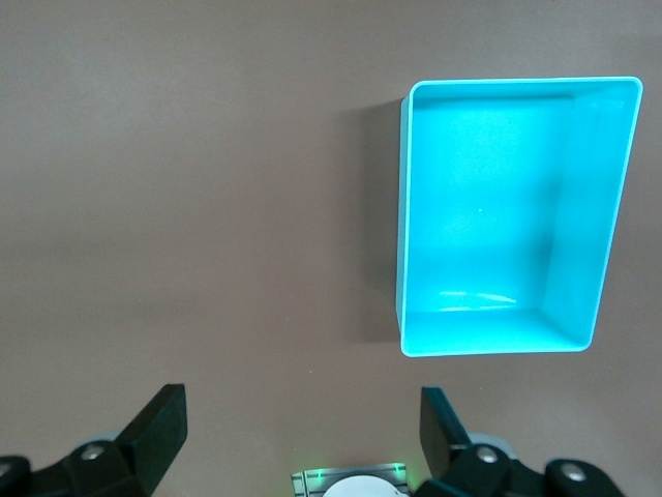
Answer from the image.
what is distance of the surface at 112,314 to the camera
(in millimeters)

~583 millimeters

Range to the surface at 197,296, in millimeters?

~577 millimeters

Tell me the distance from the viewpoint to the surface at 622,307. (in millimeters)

~595 millimeters

